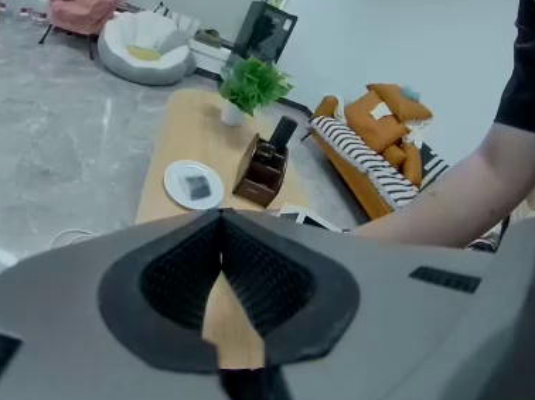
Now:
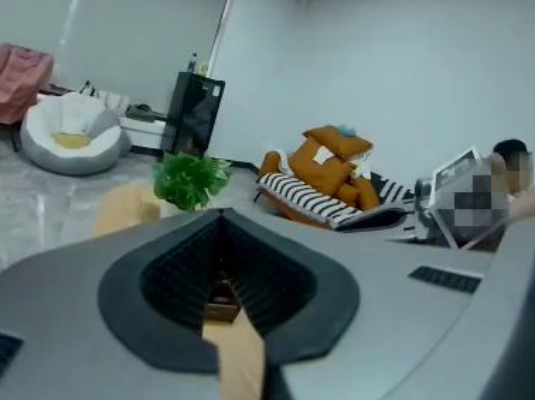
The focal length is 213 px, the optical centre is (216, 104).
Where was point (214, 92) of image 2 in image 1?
[284, 26]
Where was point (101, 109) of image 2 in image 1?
[172, 29]
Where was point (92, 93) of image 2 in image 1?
[165, 14]
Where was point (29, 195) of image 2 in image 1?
[102, 94]
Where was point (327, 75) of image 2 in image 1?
[405, 33]
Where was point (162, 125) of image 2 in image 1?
[227, 52]
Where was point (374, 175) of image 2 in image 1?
[424, 146]
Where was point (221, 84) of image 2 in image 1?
[293, 18]
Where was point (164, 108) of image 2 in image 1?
[232, 36]
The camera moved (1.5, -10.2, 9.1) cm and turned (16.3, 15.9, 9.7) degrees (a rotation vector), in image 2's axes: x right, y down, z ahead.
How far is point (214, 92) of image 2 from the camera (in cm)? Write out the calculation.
Same point in image 1: (284, 26)
Lens distortion: too large to triangulate
Estimated depth ≈ 208.1 cm
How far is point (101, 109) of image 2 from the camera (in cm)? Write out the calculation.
Same point in image 1: (172, 29)
Lens distortion: too large to triangulate
Estimated depth ≈ 201.2 cm
